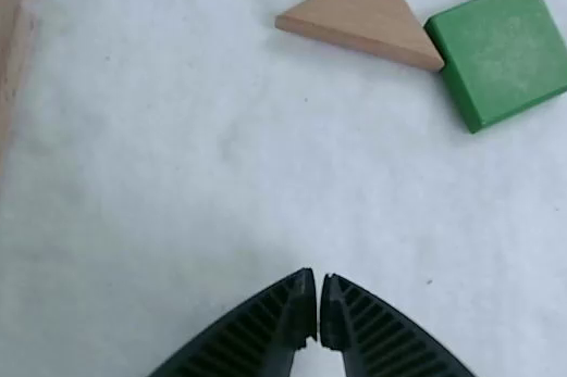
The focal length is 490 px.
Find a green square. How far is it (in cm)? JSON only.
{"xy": [498, 41], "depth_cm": 14.0}
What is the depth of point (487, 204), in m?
0.144
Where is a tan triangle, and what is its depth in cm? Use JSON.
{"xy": [361, 14], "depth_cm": 13.5}
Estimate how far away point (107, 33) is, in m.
0.132
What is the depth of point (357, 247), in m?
0.138
